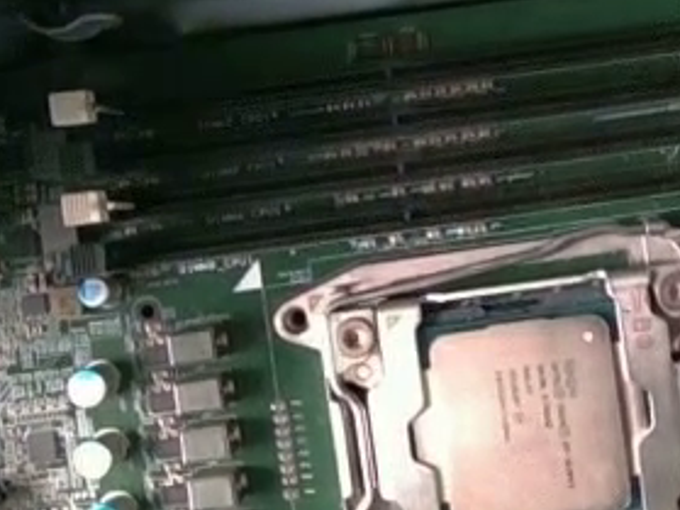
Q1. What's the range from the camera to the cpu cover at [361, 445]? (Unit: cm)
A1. 21.1 cm.

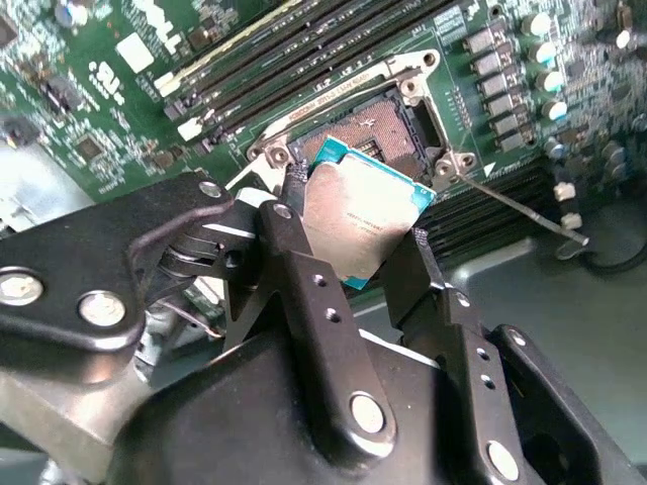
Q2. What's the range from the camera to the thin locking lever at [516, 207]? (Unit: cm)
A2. 17.4 cm.

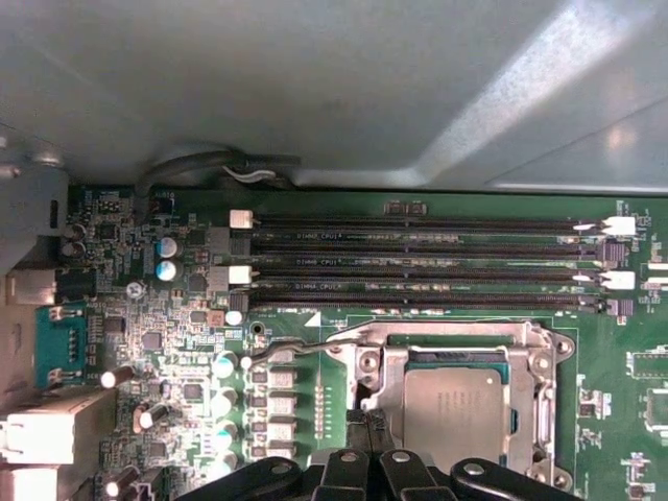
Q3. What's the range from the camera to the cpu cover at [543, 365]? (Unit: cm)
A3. 16.5 cm.

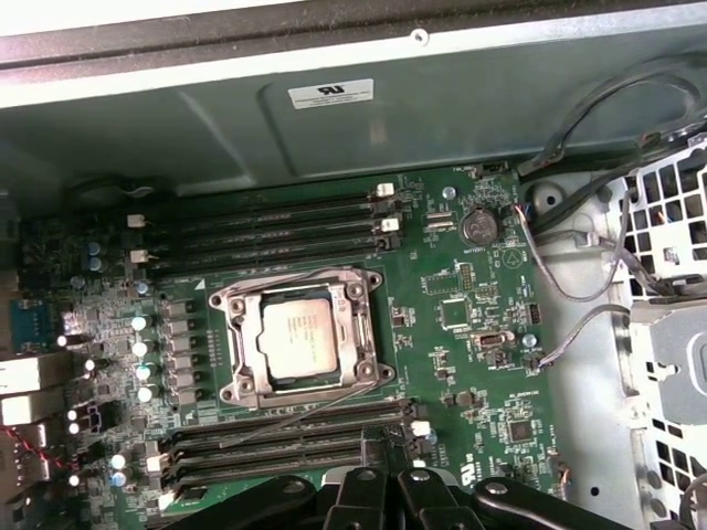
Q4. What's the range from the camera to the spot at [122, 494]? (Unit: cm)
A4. 25.3 cm.

